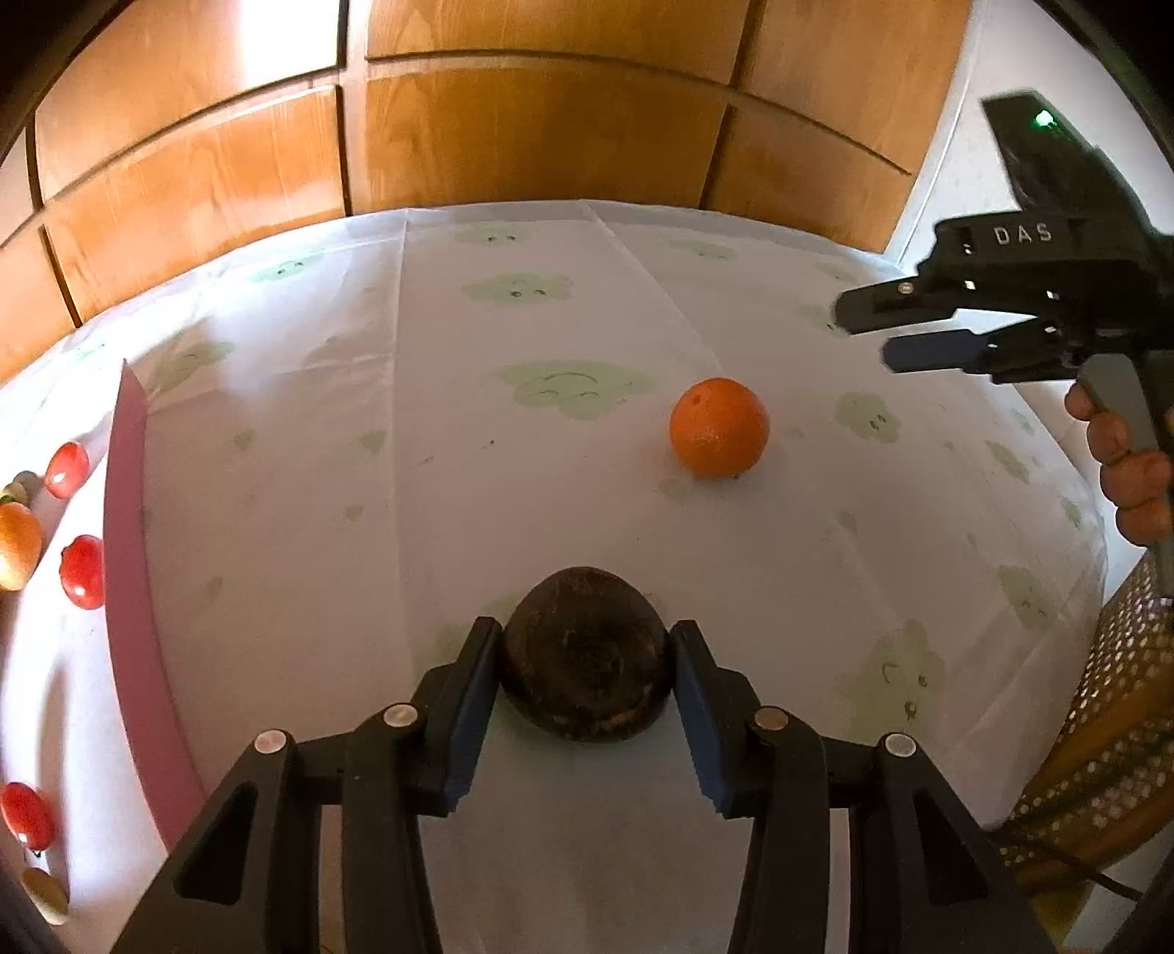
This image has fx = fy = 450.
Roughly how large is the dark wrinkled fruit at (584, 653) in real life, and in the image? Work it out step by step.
Real span ≈ 4.4 cm
Endpoints: (507, 623), (670, 688)
Apparent span = √((670 − 507)² + (688 − 623)²) = 175 px
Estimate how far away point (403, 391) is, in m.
0.19
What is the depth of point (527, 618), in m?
0.11
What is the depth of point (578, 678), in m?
0.10
